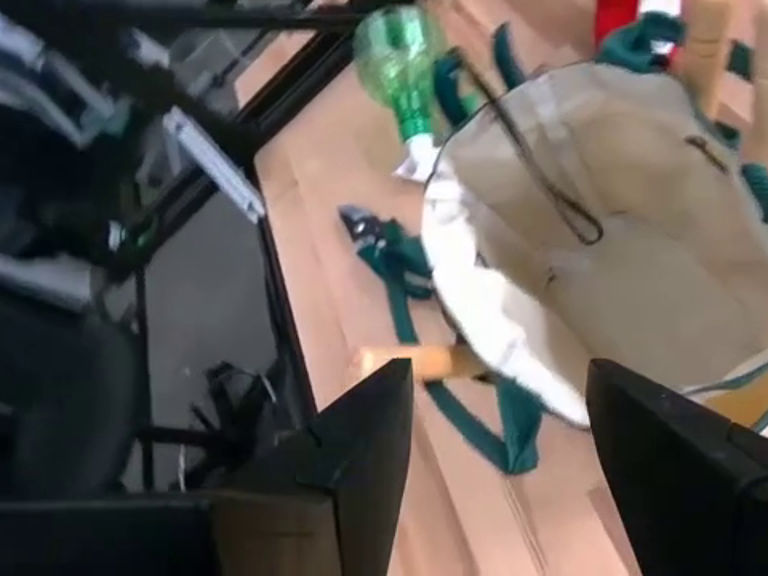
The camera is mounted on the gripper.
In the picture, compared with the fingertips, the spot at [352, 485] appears lower.
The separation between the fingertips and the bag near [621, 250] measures 0.28 meters.
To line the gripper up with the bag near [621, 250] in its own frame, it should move 0.10 meters to the right and 0.05 meters down.
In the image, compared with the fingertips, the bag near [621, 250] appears higher.
